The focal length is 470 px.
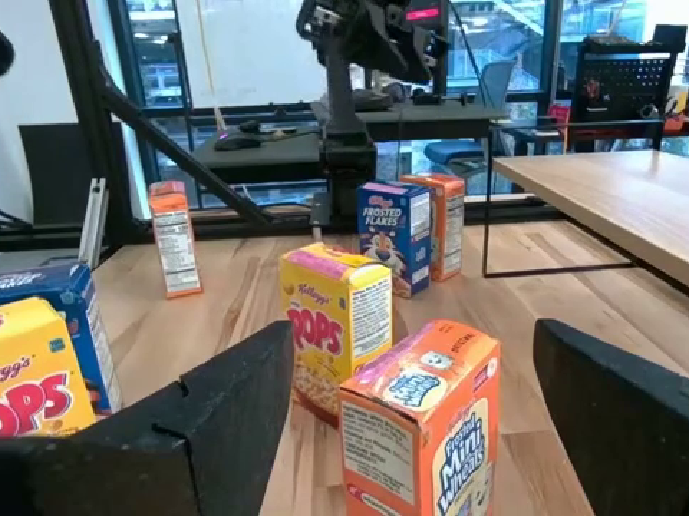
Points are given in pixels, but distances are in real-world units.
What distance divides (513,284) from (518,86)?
3487 mm

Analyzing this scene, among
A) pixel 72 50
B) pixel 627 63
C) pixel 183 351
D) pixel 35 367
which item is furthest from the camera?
pixel 627 63

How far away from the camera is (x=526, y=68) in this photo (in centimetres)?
348.6

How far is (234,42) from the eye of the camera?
3.324 metres

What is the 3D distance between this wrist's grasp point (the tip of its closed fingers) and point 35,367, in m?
0.246

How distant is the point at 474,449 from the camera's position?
21.3 centimetres

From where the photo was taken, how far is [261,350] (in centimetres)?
8.9

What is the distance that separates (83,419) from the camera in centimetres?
28.9

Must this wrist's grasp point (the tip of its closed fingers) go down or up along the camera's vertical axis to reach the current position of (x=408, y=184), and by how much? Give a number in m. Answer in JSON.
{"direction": "up", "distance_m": 0.101}

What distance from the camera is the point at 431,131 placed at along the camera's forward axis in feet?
3.615

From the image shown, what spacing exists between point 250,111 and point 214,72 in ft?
1.173

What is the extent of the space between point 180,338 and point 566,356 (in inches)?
17.61

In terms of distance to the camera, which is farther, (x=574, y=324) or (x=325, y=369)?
(x=574, y=324)

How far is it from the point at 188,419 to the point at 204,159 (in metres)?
1.139

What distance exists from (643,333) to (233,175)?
0.908 meters

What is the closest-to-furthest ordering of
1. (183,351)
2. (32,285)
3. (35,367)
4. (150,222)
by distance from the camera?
(35,367) < (32,285) < (183,351) < (150,222)

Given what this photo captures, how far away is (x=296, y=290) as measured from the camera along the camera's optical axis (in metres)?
0.330

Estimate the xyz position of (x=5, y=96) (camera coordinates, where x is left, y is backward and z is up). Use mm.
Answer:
(2302, -3290, 1098)

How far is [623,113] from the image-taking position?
7.042ft

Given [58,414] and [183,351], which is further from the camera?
[183,351]

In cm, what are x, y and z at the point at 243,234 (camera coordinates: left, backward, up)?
(16.3, -76.8, 3.9)

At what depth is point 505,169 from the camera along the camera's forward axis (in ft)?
1.558

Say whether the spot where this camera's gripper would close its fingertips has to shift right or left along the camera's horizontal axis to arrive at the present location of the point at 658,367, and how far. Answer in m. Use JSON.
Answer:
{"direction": "right", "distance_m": 0.035}

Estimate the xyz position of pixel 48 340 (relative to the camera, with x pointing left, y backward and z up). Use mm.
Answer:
(162, -264, -45)

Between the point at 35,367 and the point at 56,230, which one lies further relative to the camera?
the point at 56,230

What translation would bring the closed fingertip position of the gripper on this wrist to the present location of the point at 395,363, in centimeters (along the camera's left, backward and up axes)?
(-0.5, -9.3, -2.7)

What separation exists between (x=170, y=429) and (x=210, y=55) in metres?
3.725
